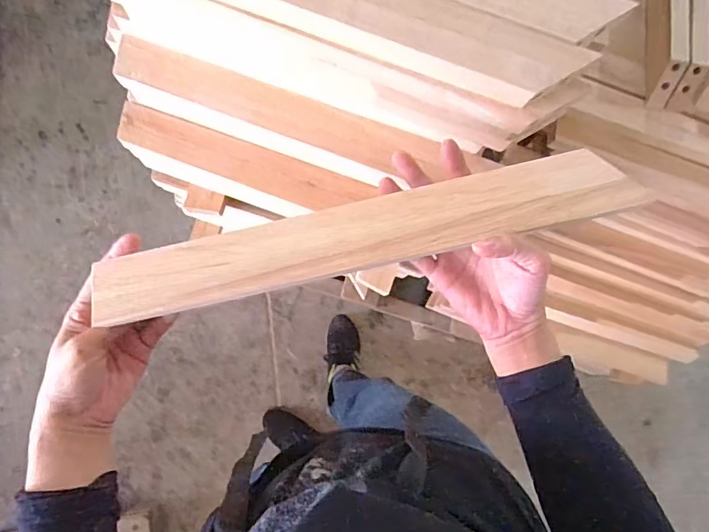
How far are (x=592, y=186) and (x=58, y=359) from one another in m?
0.436

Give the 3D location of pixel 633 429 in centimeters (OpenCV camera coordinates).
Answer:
(82.3, 48.3, 144.7)

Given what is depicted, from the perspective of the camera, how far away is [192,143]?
56.5cm

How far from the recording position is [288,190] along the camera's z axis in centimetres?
58.4

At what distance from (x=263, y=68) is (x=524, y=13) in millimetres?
248

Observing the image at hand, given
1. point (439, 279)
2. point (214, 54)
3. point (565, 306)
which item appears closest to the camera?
point (439, 279)

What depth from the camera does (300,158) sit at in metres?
0.560

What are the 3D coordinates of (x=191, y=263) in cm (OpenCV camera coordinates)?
(-12.4, -0.2, 37.2)

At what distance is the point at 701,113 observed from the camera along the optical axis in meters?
0.759

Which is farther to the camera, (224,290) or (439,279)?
(439,279)

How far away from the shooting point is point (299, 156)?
559 mm

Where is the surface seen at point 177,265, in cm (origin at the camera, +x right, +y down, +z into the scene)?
(-13.4, -0.1, 37.1)

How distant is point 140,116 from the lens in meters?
0.567

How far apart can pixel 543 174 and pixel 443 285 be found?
120 millimetres

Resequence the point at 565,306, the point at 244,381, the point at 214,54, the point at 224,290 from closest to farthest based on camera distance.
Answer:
1. the point at 224,290
2. the point at 214,54
3. the point at 565,306
4. the point at 244,381

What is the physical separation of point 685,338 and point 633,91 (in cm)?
50.6

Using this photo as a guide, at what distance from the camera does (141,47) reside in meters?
0.504

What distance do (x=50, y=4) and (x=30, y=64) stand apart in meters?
0.172

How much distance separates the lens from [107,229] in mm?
1314

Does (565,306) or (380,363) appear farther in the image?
(380,363)

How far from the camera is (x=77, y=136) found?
53.22 inches

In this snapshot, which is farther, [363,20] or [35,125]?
[35,125]

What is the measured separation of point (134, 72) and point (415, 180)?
32.9 cm
